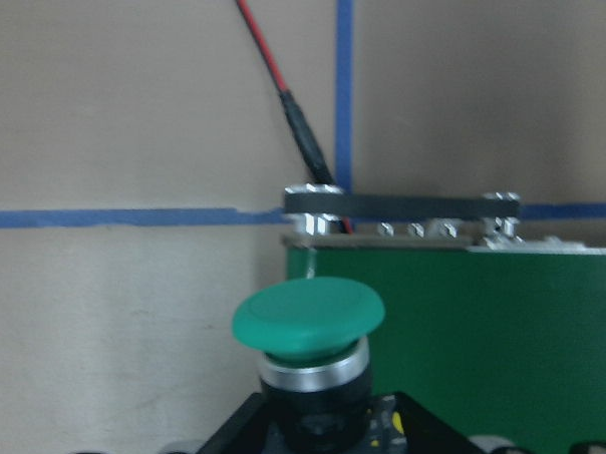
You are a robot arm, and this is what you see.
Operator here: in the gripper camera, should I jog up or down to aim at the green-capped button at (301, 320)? Up
